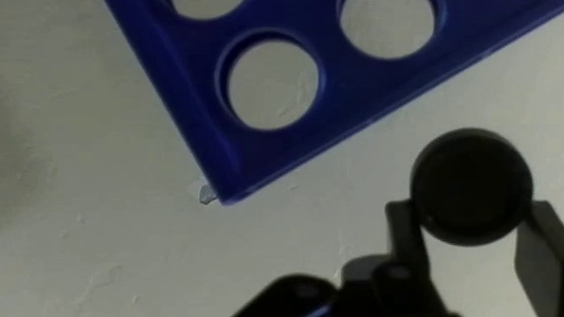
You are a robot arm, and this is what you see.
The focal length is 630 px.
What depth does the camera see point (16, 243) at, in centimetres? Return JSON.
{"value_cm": 32.0}
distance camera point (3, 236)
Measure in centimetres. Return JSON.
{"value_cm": 32.0}
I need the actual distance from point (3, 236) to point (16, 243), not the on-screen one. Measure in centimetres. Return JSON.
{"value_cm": 0.7}
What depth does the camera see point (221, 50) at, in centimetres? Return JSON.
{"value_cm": 16.3}
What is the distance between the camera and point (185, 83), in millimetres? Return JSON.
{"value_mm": 163}
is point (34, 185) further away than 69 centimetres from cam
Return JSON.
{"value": false}
